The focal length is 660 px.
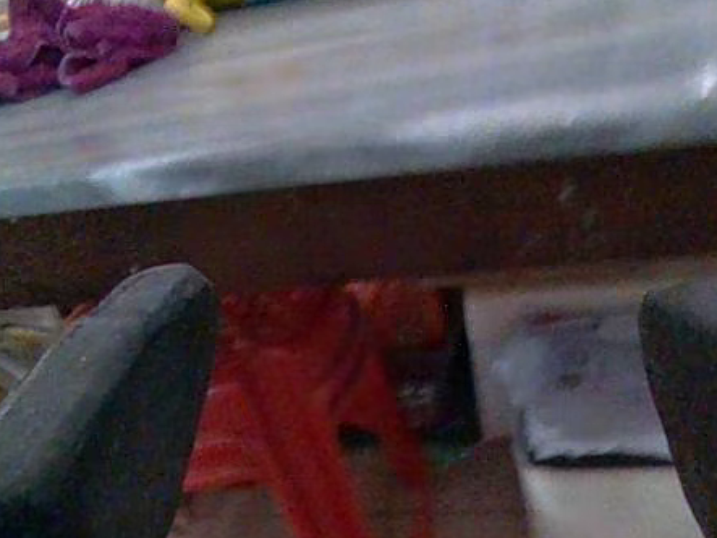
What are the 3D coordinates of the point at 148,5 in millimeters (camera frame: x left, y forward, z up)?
(153, 496, 192)

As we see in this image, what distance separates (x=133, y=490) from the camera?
0.239ft

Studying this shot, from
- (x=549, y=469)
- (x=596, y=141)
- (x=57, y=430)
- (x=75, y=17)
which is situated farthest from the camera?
(x=549, y=469)

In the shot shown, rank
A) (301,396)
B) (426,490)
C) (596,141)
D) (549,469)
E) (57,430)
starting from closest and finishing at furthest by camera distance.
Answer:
(57,430), (596,141), (301,396), (549,469), (426,490)

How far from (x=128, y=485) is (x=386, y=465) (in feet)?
3.181

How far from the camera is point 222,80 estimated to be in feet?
1.262

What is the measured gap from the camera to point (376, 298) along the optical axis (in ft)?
3.082

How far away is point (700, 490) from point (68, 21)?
1.594 feet

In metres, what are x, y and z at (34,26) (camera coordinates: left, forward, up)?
(0.222, 0.470, 0.166)

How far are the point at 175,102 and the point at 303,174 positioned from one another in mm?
120

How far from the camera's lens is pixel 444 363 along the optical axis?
0.974 meters

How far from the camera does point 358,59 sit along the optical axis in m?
0.366

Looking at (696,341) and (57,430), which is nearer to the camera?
(57,430)

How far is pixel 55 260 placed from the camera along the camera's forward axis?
37.0cm

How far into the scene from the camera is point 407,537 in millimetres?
897

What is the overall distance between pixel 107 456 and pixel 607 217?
0.934 feet

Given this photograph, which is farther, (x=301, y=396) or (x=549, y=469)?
(x=549, y=469)

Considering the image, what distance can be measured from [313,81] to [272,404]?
1.053ft

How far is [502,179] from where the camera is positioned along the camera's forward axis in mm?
304

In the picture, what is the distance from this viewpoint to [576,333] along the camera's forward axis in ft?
2.665

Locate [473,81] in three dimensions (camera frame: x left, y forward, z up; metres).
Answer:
(-0.053, 0.299, 0.085)

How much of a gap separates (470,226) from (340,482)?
0.392 metres

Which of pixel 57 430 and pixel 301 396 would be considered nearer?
pixel 57 430
